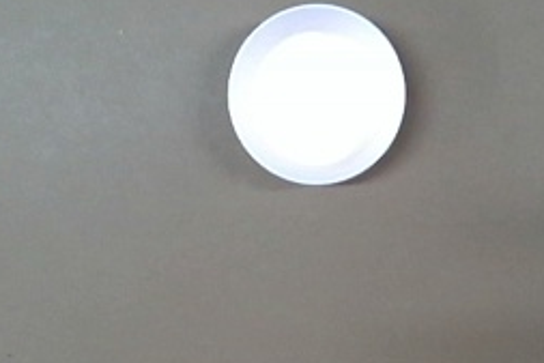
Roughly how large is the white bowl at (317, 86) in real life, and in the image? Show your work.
Physical size: about 12.3 cm
Edge pixels: (317, 5), (317, 183)
Size in the image = 183 - 5 = 178 px
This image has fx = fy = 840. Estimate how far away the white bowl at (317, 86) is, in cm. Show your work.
Distance = focal length * physical size / size in the image = 840 * 12.3 / 178 = 58.0 cm
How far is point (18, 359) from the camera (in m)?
0.630
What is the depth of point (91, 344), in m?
0.627
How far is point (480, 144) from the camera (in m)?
0.603
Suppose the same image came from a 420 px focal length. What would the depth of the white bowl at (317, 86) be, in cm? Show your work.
Distance = focal length * physical size / size in the image = 420 * 12.3 / 178 = 29.0 cm
